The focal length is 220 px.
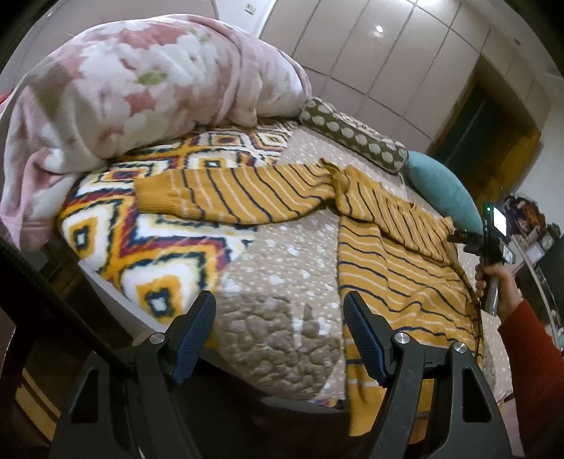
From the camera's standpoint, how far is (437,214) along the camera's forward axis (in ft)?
2.039

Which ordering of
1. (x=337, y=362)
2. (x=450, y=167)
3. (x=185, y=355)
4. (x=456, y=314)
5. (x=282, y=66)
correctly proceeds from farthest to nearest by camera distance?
(x=450, y=167), (x=282, y=66), (x=456, y=314), (x=337, y=362), (x=185, y=355)

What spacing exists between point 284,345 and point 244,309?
48 mm

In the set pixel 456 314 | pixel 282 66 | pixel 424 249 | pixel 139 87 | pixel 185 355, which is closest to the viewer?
pixel 185 355

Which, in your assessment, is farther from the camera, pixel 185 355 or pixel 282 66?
pixel 282 66

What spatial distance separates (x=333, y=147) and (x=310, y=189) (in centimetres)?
37.5

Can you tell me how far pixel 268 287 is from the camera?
7.98 inches

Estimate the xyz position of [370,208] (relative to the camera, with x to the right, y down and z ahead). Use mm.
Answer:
(168, -52, 378)

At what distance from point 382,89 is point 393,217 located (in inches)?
79.43

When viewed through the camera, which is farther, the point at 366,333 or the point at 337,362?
the point at 337,362

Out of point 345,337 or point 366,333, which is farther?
point 345,337

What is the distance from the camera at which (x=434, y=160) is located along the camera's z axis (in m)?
0.674

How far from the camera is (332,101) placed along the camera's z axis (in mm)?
1871

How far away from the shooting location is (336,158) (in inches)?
22.54

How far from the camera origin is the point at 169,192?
240 millimetres

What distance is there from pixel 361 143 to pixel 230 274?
650mm

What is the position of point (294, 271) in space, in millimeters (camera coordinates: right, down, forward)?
(14, 37, 229)

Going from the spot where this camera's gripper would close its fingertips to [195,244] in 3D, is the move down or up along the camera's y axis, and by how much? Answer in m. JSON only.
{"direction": "up", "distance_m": 0.027}

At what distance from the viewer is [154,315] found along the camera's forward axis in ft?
0.533

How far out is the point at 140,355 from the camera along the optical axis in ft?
0.188

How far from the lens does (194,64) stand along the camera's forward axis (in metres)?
0.264

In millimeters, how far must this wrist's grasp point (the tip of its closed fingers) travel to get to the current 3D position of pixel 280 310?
68

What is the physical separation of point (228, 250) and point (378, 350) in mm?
190

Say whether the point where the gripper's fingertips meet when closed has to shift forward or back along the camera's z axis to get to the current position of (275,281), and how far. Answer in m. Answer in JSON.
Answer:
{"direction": "forward", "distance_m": 0.078}

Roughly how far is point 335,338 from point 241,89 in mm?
467

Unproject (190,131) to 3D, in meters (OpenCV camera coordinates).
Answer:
(-0.192, -0.222, 0.391)

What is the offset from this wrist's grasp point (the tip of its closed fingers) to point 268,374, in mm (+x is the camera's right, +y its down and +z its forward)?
(-11, 85, 31)
